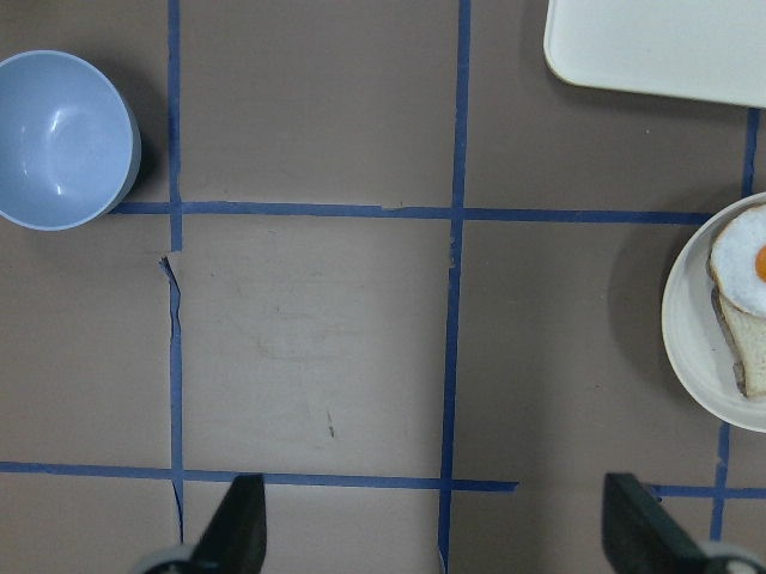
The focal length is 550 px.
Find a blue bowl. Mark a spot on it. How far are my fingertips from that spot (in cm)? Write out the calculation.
Where the fingertips would meet: pixel (429, 488), depth ~ 16.0 cm
Blue bowl: pixel (70, 140), depth ~ 46.2 cm
Ahead = object depth - fingertip depth = 46.2 - 16.0 = 30.2 cm
Right of the fingertips ~ -27.6 cm
Down from the fingertips ~ -18.2 cm
Total distance = sqrt(ahead**2 + right**2 + down**2) = sqrt(30.2**2 + (-27.6)**2 + (-18.2)**2) = 44.8 cm
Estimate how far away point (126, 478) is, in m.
0.497
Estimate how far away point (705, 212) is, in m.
0.464
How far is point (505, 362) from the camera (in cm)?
47.9
